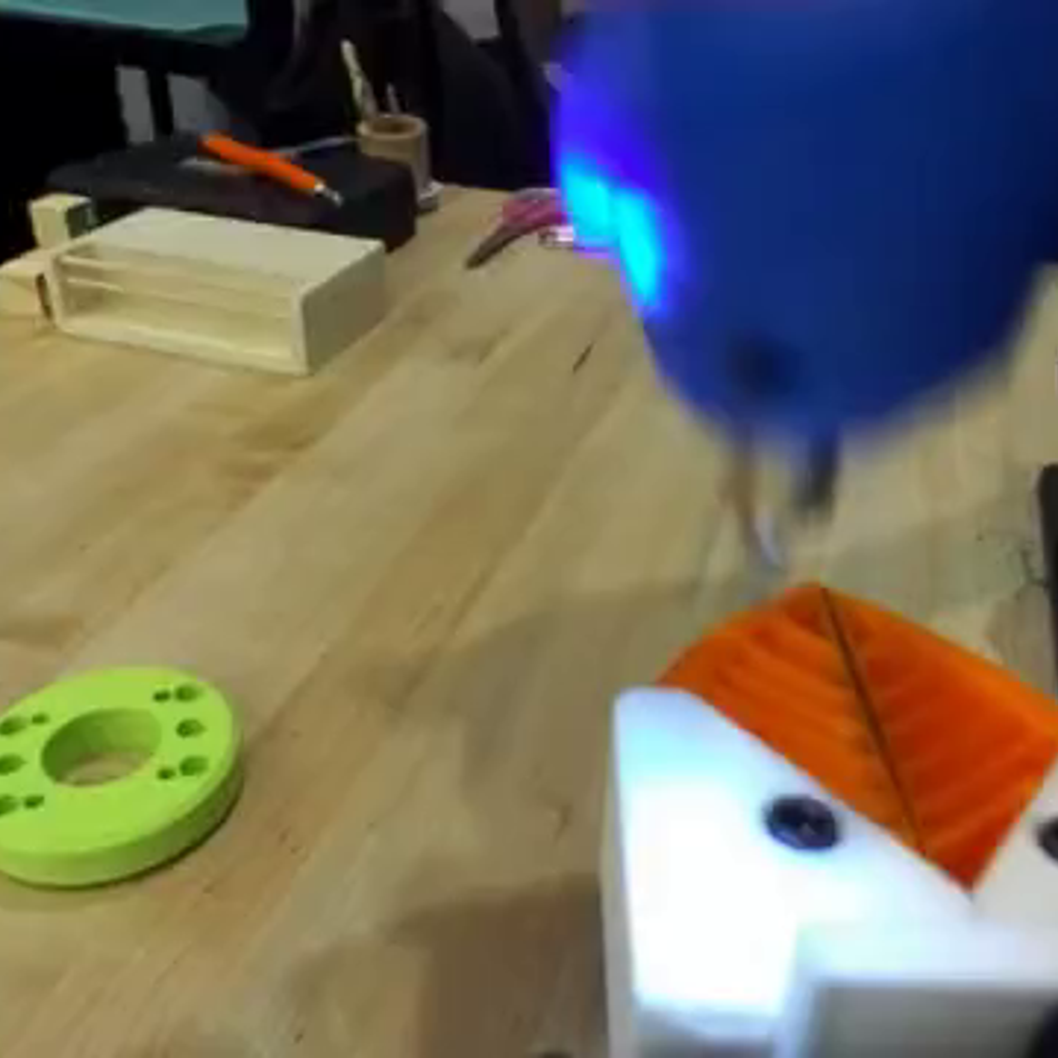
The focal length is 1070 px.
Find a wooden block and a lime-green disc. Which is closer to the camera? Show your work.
Wooden block: at (230, 292), depth ~ 65.1 cm
Lime-green disc: at (98, 774), depth ~ 37.1 cm
Depths: 37.1 < 65.1
Answer: lime-green disc
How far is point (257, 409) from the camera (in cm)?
61.3
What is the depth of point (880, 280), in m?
0.084
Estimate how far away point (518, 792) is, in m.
0.376
